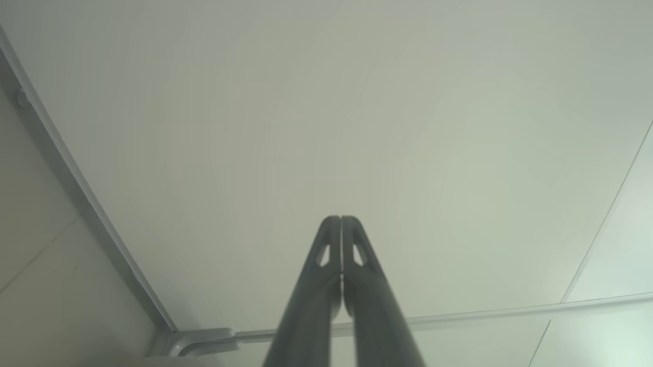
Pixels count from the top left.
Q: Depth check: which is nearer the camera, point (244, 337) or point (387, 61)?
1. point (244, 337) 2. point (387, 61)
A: 2
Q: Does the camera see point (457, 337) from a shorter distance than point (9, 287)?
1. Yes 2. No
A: 2
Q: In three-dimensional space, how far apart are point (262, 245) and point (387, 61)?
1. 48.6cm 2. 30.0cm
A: 1
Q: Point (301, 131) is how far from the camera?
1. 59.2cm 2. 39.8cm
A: 1
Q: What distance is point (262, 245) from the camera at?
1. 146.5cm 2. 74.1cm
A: 2
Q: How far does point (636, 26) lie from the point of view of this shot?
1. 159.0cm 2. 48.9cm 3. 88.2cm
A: 2
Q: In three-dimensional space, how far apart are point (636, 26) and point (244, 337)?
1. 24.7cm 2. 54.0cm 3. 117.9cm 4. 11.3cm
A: 3
